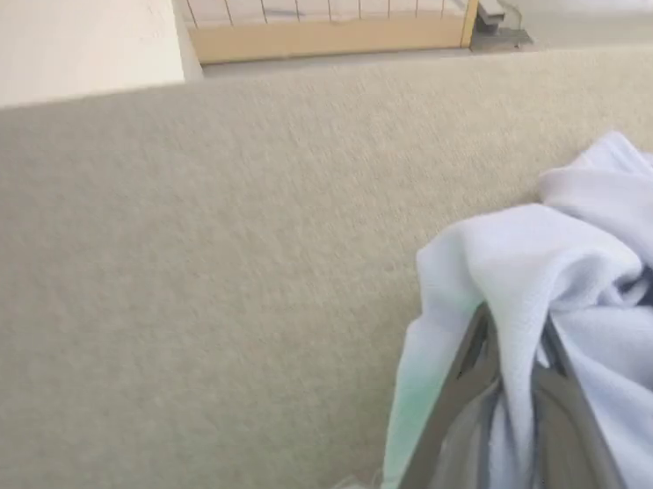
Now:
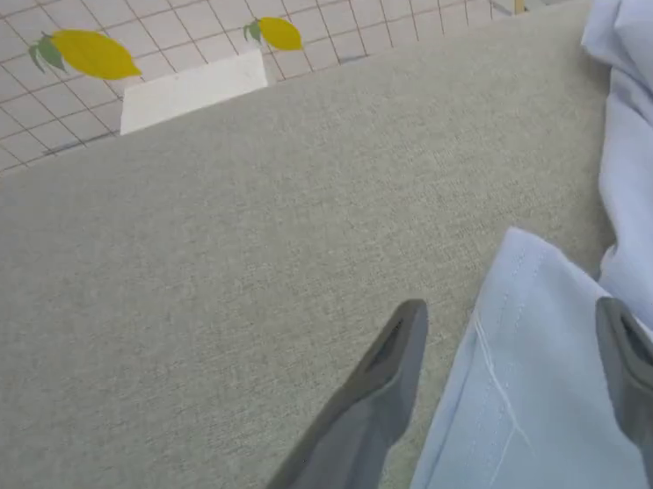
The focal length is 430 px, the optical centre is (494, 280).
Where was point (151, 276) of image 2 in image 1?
[88, 376]
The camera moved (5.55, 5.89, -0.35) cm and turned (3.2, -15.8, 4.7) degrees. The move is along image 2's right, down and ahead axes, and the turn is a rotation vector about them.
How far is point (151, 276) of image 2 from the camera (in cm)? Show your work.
Match in image 1: (88, 376)
Lens distortion: too large to triangulate
Estimated depth ≈ 19.3 cm
